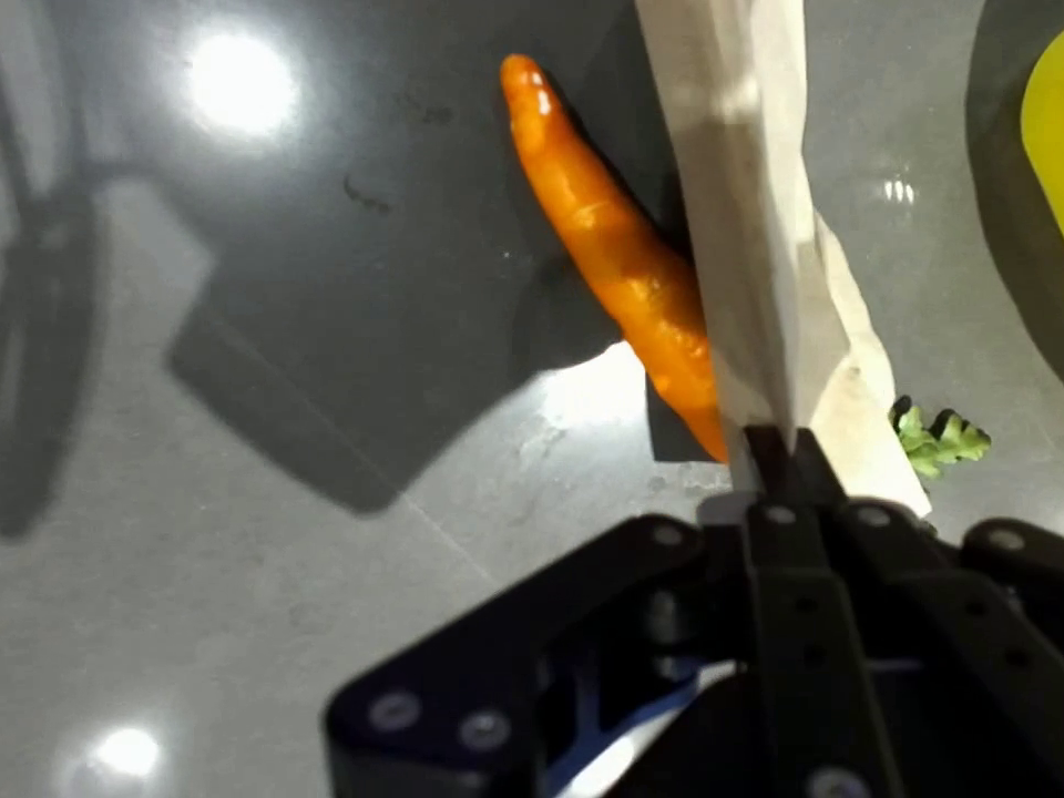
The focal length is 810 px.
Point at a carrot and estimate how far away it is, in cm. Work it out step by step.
Position in the image: (638, 275)
Opposite edges: (584, 280), (656, 233)
Apparent size = √((656 - 584)² + (280 - 233)²) = 86 px
Real size ≈ 2.5 cm
Distance = focal length × real size / apparent size = 810 × 2.5 / 86 = 23.5 cm
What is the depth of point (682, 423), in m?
0.276
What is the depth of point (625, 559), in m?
0.113
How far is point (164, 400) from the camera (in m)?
0.250
